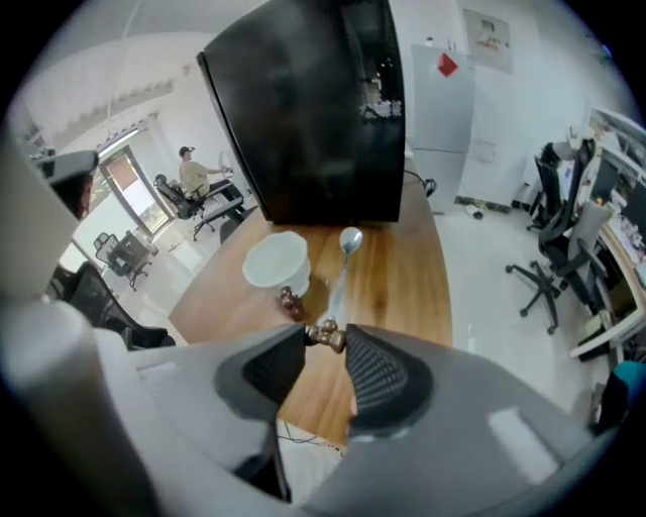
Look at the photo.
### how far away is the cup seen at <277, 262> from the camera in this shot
approx. 263 mm

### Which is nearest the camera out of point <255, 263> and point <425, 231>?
point <255, 263>

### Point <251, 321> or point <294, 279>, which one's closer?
point <294, 279>

